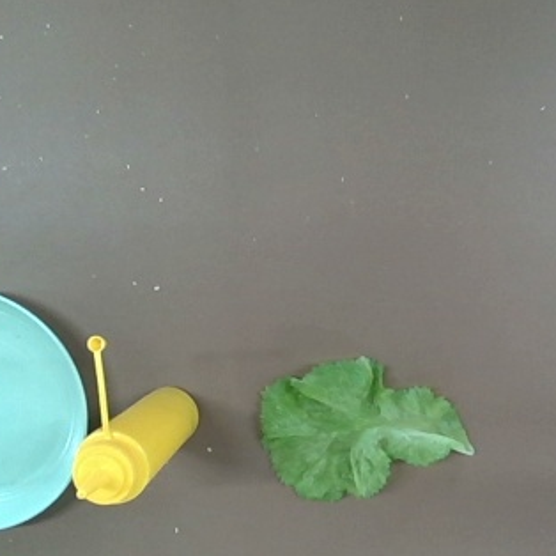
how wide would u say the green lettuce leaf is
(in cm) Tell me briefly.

Around 13.9 cm across.

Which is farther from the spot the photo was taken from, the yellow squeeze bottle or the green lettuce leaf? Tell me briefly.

The green lettuce leaf.

